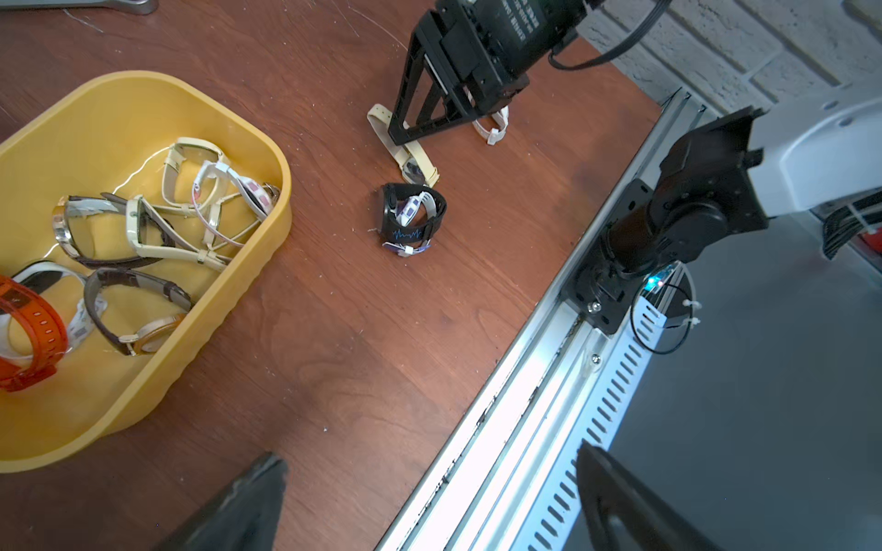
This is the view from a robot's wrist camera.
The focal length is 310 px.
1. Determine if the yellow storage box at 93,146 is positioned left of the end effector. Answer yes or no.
Yes
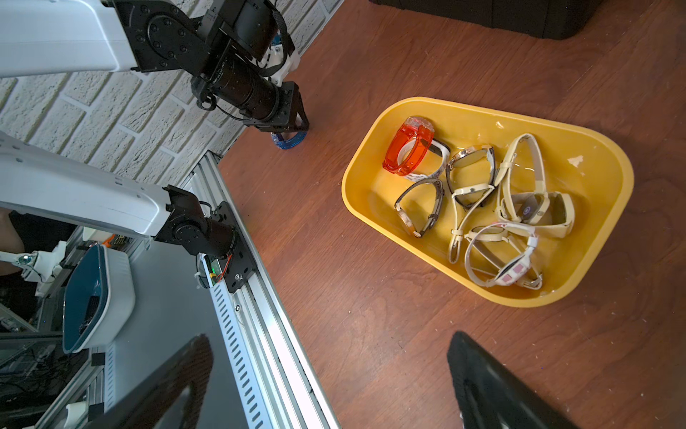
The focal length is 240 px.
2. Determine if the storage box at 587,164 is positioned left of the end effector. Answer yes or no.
No
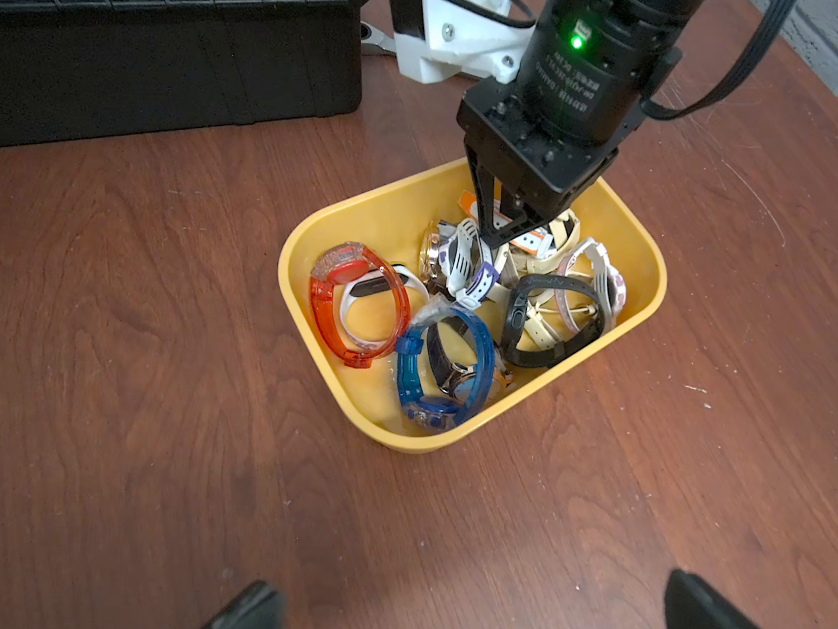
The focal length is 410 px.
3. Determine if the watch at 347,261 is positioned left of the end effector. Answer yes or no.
Yes
